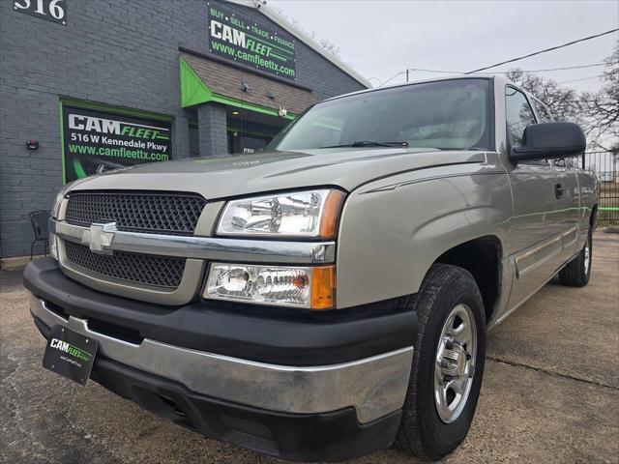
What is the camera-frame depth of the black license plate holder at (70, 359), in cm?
179.8
